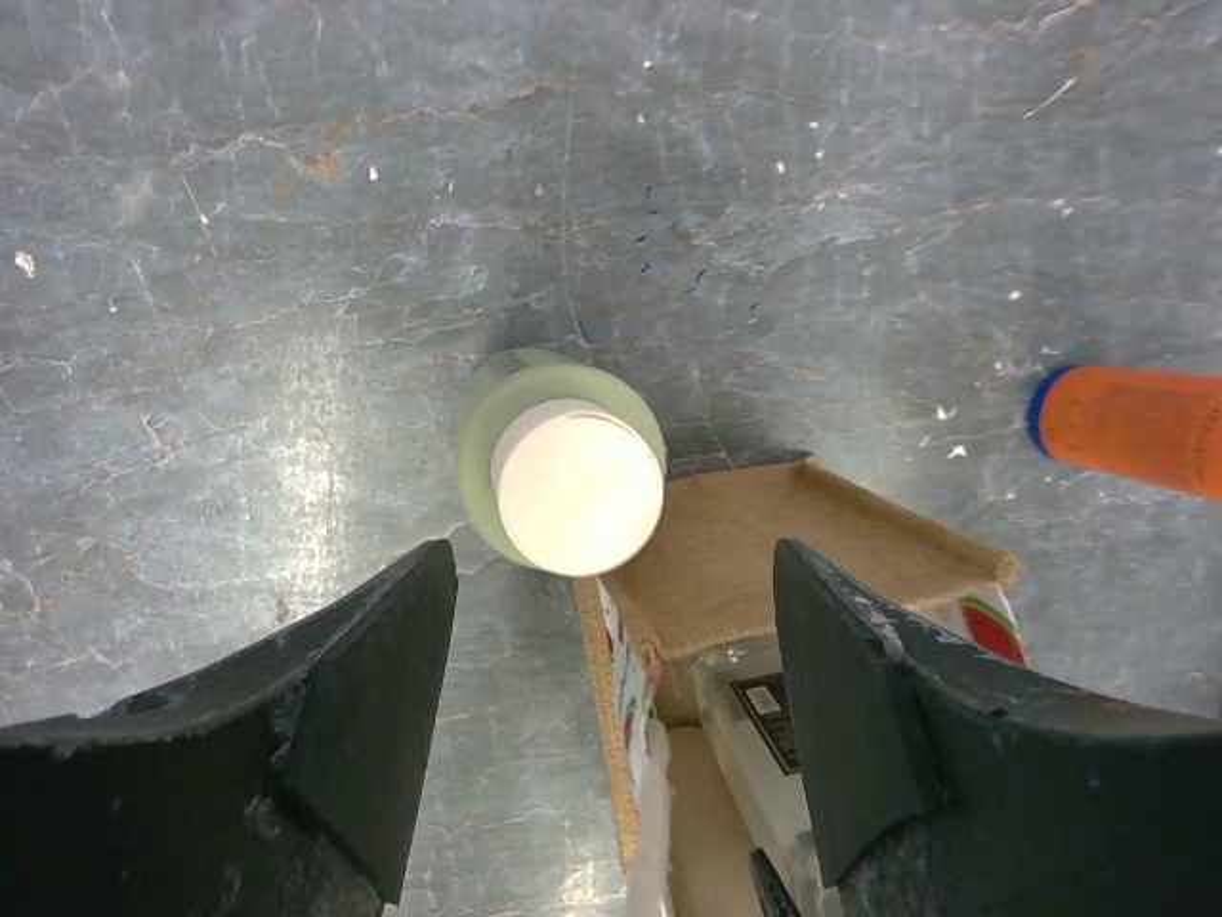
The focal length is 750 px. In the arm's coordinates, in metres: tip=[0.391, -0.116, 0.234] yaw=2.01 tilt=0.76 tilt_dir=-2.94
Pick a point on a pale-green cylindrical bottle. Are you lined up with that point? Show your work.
Pale-green cylindrical bottle: pixel (562, 447)
Spot straight below the gripper: (566, 496)
Error right in the image ≈ -0.001 m
Error up in the image ≈ 0.014 m
Image right, in the arm's axes = (cos(yaw), sin(yaw)) = (cos(2.01), sin(2.01)) = (-0.425, 0.905)
Image up, in the arm's axes = (-sin(yaw), cos(yaw)) = (-0.905, -0.425)
Move = error right * image right + error up * image up = -0.001 * (-0.425, 0.905) + 0.014 * (-0.905, -0.425) = (-0.012, -0.007) m
Target = tip + move = (0.391, -0.116) + (-0.012, -0.007) = (0.379, -0.123) m
Length of the move = sqrt((-0.012)^2 + (-0.007)^2) = 0.014 m
Lined up (within 0.02 m)? 0.014 < 0.02, so yes
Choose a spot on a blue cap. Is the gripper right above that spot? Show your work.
Blue cap: pixel (1051, 381)
Spot straight below the gripper: (566, 496)
Error right in the image ≈ 0.295 m
Error up in the image ≈ 0.022 m
Image right, in the arm's axes = (cos(yaw), sin(yaw)) = (cos(2.01), sin(2.01)) = (-0.425, 0.905)
Image up, in the arm's axes = (-sin(yaw), cos(yaw)) = (-0.905, -0.425)
Move = error right * image right + error up * image up = 0.295 * (-0.425, 0.905) + 0.022 * (-0.905, -0.425) = (-0.145, 0.258) m
Target = tip + move = (0.391, -0.116) + (-0.145, 0.258) = (0.246, 0.142) m
Length of the move = sqrt((-0.145)^2 + 0.258^2) = 0.296 m
Lined up (within 0.02 m)? 0.296 >= 0.02, so no
